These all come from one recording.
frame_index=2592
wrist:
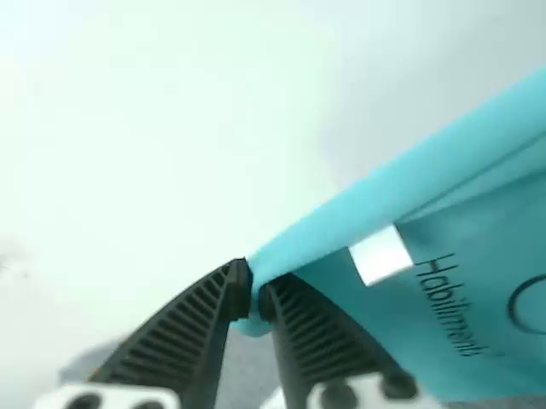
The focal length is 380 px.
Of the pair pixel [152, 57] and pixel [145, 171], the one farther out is pixel [145, 171].
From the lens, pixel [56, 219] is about 401 millimetres away.
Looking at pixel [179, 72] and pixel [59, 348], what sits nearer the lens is pixel [179, 72].
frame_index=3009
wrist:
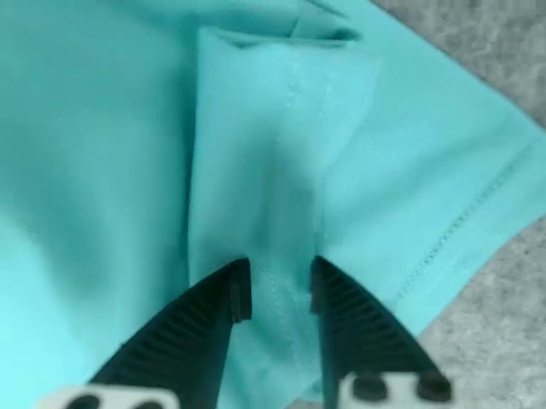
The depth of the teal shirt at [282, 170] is 112 millimetres.
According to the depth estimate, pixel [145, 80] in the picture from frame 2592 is 331 millimetres from the camera.
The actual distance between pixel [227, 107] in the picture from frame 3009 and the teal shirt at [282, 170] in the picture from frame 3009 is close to 24 millimetres.
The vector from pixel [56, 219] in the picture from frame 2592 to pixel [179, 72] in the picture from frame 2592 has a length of 207 millimetres.
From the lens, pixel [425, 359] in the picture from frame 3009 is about 81 millimetres away.
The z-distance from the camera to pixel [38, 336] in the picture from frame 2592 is 518 millimetres.
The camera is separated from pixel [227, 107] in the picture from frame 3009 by 104 millimetres.
